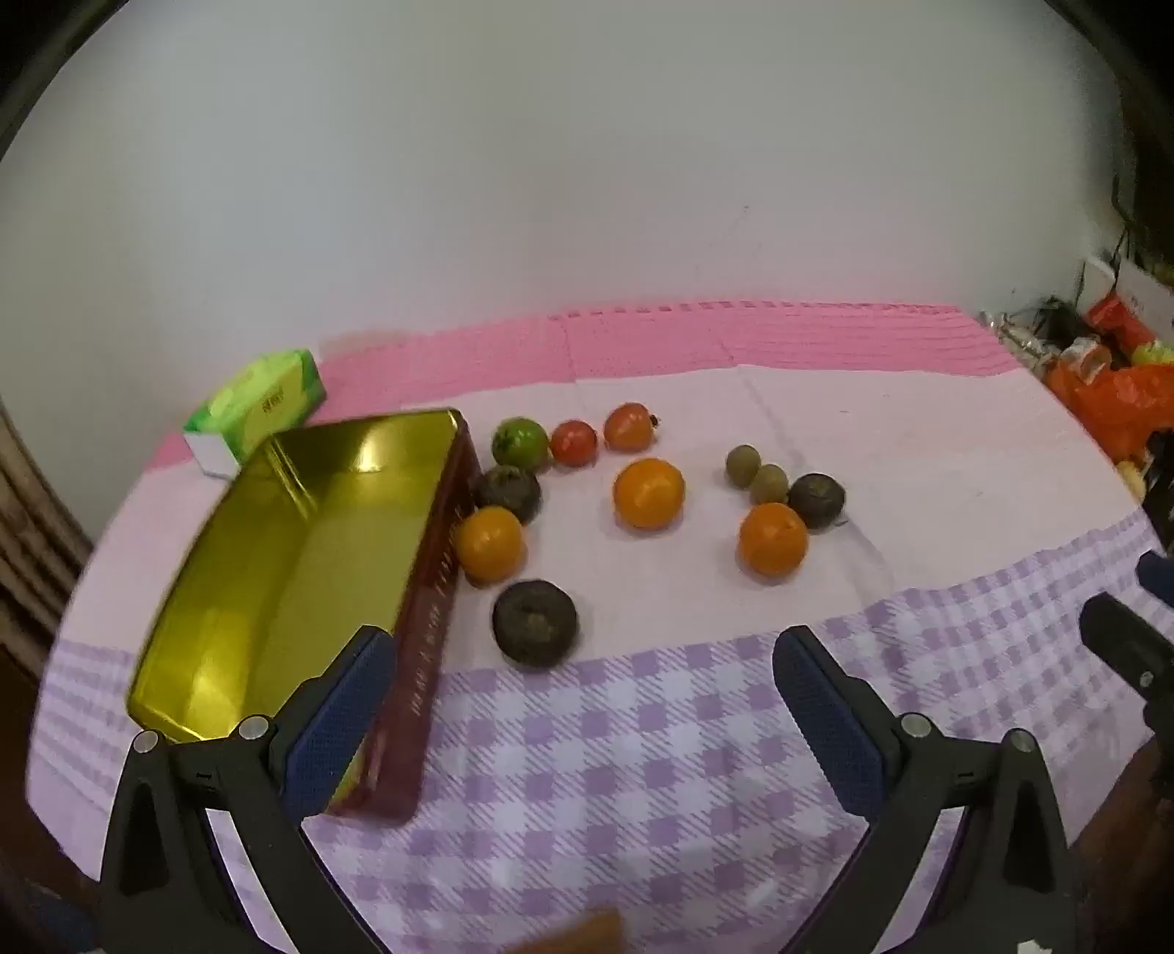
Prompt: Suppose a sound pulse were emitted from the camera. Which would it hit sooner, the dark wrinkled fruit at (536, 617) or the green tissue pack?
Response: the dark wrinkled fruit

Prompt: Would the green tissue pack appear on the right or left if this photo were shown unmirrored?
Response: left

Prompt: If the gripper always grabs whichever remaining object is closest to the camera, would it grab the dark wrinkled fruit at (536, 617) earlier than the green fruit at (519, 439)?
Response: yes

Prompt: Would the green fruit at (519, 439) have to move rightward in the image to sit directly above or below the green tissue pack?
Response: no

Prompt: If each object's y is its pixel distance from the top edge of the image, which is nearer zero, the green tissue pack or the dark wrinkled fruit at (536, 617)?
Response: the green tissue pack

